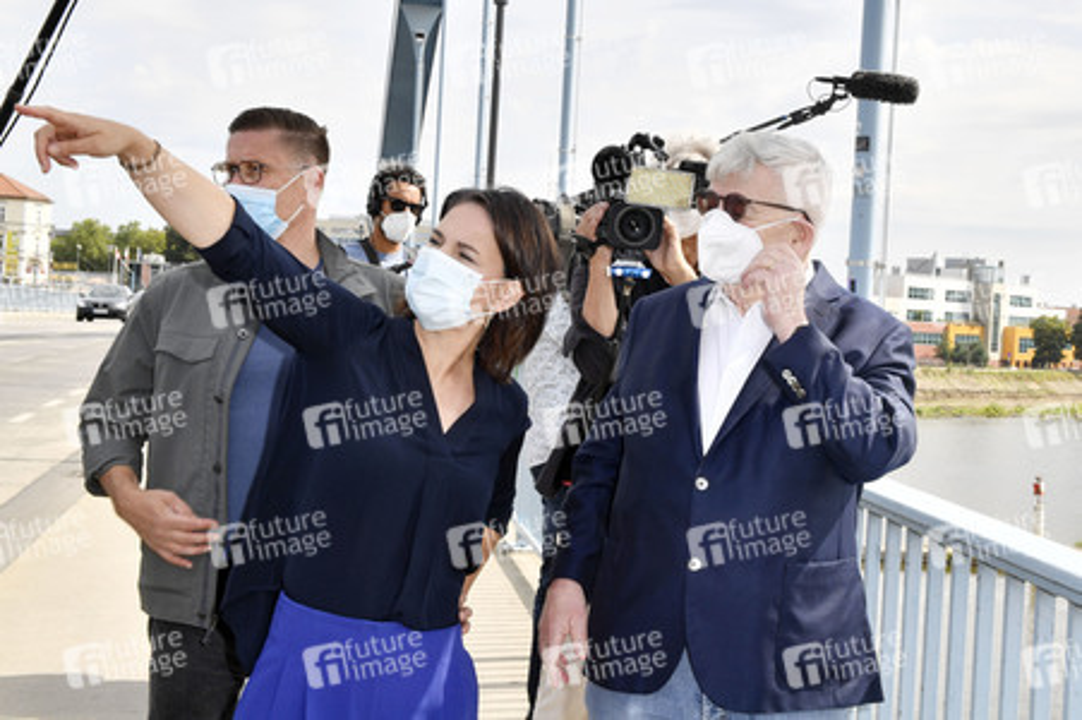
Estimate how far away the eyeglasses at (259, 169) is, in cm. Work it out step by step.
Opposite edges: (211, 169), (308, 169)
Real size across the view ≈ 17.8 cm
Apparent size = 308 − 211 = 97 px
Focal length ≈ 1440 px
Distance = focal length × real size / apparent size = 1440 × 17.8 / 97 = 264.2 cm
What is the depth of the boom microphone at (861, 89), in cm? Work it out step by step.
Opposite edges: (815, 77), (919, 92)
Real size across the view ≈ 19.3 cm
Apparent size = √((919 − 815)² + (92 − 77)²) = 105 px
Distance = focal length × real size / apparent size = 1440 × 19.3 / 105 = 264.7 cm
